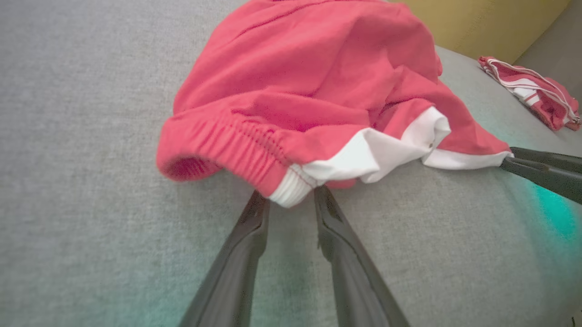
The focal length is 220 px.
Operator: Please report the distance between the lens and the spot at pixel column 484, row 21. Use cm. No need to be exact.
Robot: It's about 59 centimeters away.
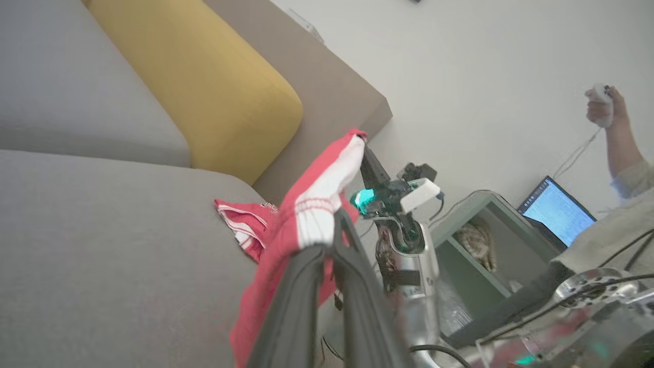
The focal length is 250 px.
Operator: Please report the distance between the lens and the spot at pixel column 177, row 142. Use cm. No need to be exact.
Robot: It's about 77 centimeters away.
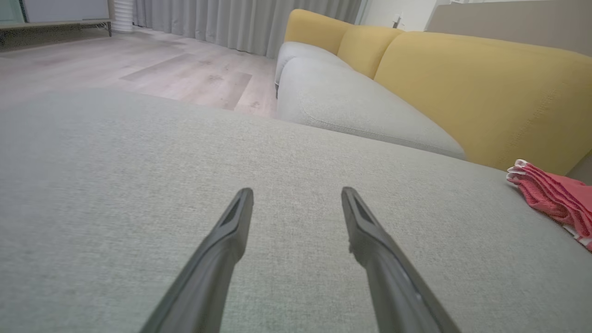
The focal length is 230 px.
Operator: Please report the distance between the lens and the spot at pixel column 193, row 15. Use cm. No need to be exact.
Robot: It's about 307 centimeters away.
